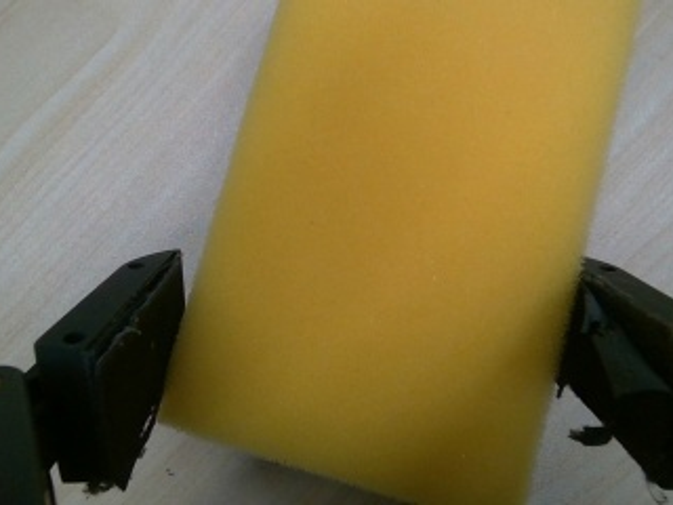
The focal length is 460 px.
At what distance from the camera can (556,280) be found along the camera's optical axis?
0.275 ft

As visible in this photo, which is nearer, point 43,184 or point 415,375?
point 415,375

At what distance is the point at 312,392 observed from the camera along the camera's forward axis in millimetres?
81

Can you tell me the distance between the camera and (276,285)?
3.25 inches

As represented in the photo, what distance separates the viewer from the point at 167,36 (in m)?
0.128

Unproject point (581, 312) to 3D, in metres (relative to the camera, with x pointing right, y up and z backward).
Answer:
(0.044, -0.011, -0.082)

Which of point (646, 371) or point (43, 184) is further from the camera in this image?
point (43, 184)

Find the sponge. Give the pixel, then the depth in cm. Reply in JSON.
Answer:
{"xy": [402, 230], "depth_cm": 8.2}

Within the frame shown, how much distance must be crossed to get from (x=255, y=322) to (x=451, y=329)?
0.035 meters

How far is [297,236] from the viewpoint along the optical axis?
0.083 meters

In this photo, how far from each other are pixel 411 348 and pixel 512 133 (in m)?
0.043

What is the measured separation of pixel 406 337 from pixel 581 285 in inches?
1.34

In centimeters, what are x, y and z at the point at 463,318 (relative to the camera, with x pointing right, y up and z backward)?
(2.2, -1.2, -8.1)

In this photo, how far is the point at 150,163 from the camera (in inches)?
4.92

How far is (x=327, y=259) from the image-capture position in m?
0.082

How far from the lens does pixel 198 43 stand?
5.01 inches

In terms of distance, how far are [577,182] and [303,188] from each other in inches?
1.99
